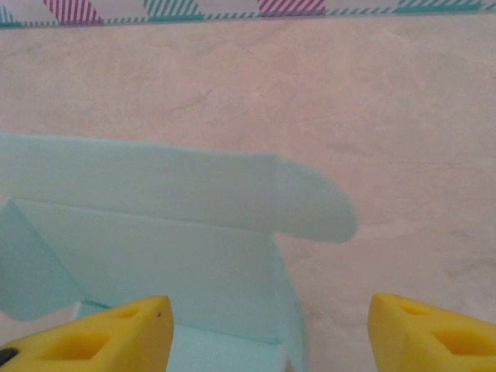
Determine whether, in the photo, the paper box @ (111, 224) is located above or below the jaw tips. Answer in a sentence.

In the photo, the paper box @ (111, 224) is above the jaw tips.

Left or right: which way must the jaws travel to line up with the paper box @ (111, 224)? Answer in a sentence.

With the gripper as reference, the paper box @ (111, 224) sits to the left.

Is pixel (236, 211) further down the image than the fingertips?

No.

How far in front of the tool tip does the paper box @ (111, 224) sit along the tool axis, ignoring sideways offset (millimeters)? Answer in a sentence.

The axial distance from the jaws to the paper box @ (111, 224) is 72mm.

